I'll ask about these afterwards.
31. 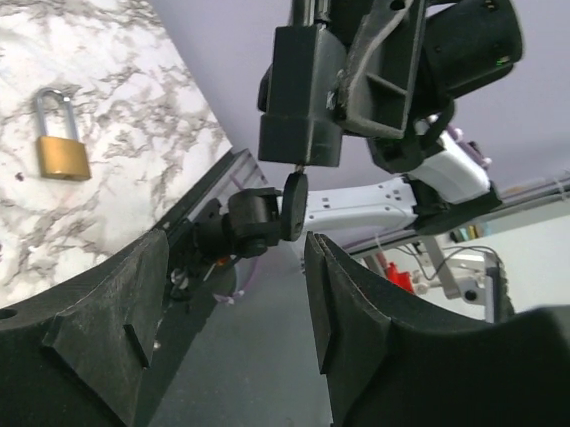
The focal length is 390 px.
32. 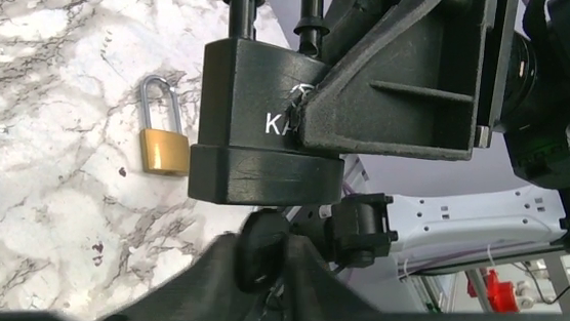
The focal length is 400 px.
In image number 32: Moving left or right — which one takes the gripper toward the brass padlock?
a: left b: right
a

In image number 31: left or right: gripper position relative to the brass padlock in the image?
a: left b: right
b

